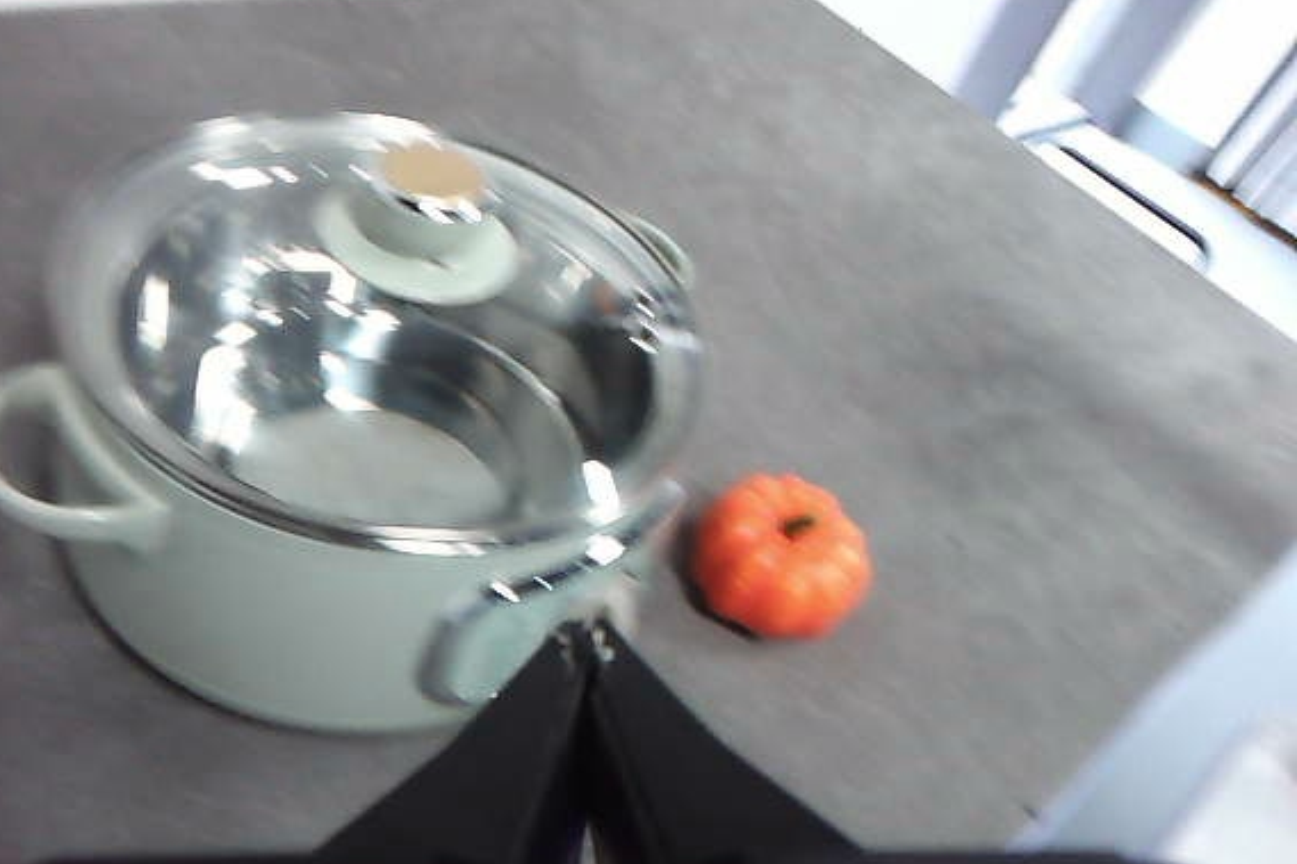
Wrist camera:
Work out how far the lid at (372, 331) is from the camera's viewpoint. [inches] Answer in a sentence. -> The lid at (372, 331) is at a depth of 19.9 inches.
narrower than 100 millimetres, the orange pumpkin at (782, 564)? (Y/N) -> Y
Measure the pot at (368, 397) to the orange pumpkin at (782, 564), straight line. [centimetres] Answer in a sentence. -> The actual distance between the pot at (368, 397) and the orange pumpkin at (782, 564) is close to 22.2 centimetres.
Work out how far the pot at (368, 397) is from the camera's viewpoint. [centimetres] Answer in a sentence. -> Measured from the camera, the pot at (368, 397) is 52.7 centimetres away.
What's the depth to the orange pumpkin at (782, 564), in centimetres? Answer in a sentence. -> The range from the camera to the orange pumpkin at (782, 564) is 47.8 centimetres.
